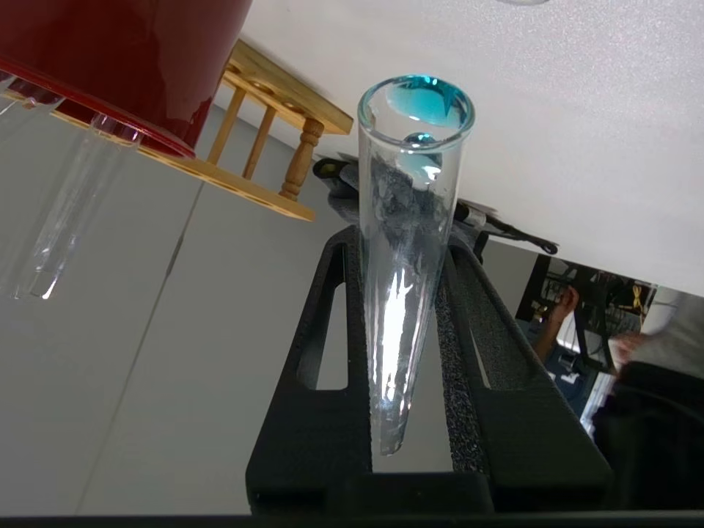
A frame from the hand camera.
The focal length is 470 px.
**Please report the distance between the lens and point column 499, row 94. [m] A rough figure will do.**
~0.23 m

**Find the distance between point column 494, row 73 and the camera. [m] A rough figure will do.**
~0.21 m

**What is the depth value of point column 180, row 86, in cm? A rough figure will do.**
~14 cm

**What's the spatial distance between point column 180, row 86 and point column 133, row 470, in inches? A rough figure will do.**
~22 in

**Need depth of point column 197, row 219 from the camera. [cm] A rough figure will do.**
~55 cm

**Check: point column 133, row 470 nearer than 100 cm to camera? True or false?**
True

